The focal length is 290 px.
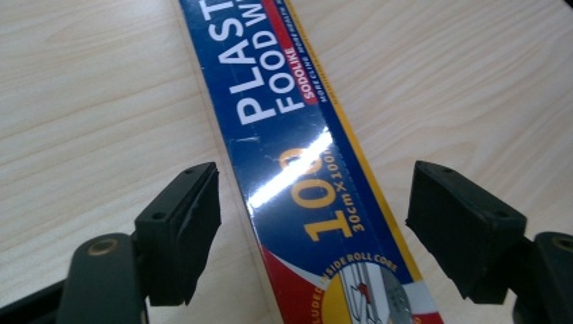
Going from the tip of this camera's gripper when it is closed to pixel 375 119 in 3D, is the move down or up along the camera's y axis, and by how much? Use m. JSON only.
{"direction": "up", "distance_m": 0.034}

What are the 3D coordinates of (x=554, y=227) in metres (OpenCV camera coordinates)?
(0.168, 0.041, 0.183)

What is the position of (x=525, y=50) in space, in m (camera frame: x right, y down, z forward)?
(0.192, -0.090, 0.235)

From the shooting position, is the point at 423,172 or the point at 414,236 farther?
the point at 414,236

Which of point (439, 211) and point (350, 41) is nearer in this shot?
point (439, 211)

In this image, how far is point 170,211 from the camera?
0.07 m

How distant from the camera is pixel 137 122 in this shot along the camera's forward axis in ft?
0.52

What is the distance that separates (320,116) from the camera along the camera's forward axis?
117 mm

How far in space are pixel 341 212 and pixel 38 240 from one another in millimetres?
134

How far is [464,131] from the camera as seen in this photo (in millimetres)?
195

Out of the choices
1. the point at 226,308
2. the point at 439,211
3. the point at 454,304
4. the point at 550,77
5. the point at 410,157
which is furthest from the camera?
the point at 550,77

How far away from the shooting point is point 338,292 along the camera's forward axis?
94 mm

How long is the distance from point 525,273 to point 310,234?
0.187ft

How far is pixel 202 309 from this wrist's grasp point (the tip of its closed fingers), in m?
0.08

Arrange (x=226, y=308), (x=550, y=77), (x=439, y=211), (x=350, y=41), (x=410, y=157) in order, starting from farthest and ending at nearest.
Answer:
1. (x=550, y=77)
2. (x=350, y=41)
3. (x=410, y=157)
4. (x=226, y=308)
5. (x=439, y=211)

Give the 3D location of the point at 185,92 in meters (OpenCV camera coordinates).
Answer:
(-0.058, -0.040, 0.168)

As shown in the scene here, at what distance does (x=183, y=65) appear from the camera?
0.17 metres

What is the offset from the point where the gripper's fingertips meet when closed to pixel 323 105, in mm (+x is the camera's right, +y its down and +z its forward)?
(5, -30, 5)

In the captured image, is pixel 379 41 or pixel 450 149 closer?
pixel 450 149

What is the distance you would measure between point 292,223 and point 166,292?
4.5 cm

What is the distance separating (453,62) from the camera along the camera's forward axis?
21.5cm

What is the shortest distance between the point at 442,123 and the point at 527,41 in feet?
0.42

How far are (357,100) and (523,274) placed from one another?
13.9 centimetres

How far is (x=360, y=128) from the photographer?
18.1cm

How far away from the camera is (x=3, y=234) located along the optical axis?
0.13 meters

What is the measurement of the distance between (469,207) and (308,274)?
5.1cm

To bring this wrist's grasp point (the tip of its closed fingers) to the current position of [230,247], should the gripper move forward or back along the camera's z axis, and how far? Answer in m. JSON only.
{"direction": "forward", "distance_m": 0.030}
